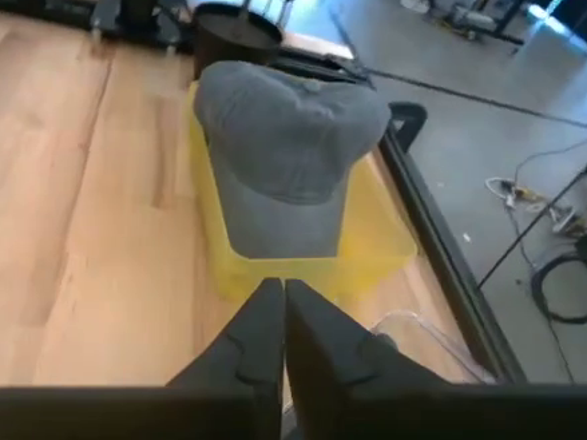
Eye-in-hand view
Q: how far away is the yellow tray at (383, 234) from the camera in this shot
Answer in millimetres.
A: 461 mm.
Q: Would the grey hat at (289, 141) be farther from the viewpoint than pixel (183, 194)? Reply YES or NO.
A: NO.
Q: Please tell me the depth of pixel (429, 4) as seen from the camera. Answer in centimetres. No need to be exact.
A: 431 cm.
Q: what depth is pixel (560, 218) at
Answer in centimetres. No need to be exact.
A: 251 cm.
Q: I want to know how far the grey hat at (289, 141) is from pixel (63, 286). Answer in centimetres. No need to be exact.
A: 22 cm.
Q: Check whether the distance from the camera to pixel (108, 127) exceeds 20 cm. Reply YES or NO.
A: YES.
